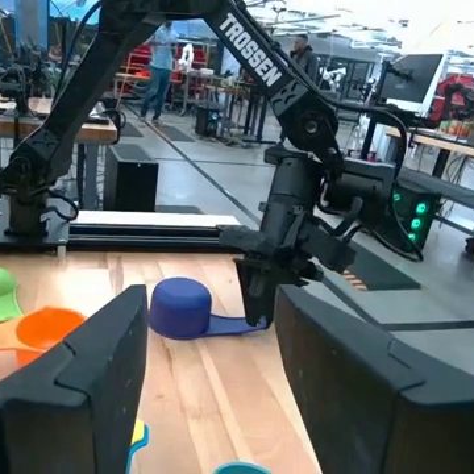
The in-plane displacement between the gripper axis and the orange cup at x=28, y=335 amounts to 0.151 m to the left and 0.177 m down.
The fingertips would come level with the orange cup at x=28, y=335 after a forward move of 0.249 m.
